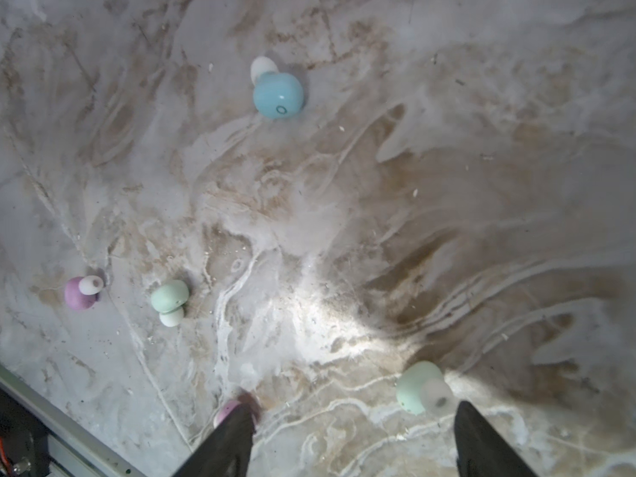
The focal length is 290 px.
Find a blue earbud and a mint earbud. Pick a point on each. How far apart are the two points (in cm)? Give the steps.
Blue earbud: at (279, 96), depth ≈ 11.6 cm
Mint earbud: at (419, 392), depth ≈ 11.4 cm
Difference in the image plane ≈ 12.4 cm
Depth difference = 11.6 - 11.4 = 0.2 cm
Distance = √(difference in the image plane² + depth difference²) = √(12.4² + 0.2²) = 12.4 cm
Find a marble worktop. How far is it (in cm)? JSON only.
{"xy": [570, 222], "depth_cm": 9.7}
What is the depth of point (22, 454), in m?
0.265
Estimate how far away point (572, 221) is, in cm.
9.7
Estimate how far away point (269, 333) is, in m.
0.152
